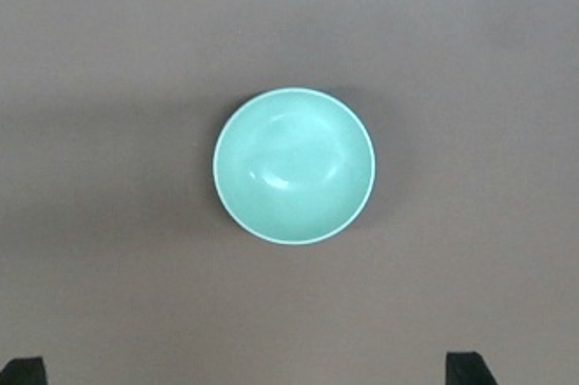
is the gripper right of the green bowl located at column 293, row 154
no
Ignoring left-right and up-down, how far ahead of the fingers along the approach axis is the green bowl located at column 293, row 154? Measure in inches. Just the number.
17.0
